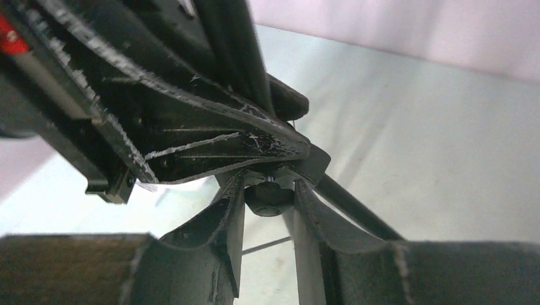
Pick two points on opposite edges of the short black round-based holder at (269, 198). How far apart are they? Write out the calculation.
Physical span: about 1.8 cm
Endpoints: (269, 182), (269, 216)
Span in the image = 216 - 182 = 34 px
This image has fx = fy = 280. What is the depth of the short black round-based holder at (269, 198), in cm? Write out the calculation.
Depth = focal length * physical span / span in the image = 280 * 1.8 / 34 = 14.8 cm
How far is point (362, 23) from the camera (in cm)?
50.8
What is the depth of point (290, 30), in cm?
61.7
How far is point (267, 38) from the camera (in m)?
0.626
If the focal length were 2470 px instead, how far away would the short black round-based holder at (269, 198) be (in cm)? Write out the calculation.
Depth = focal length * physical span / span in the image = 2470 * 1.8 / 34 = 130.8 cm
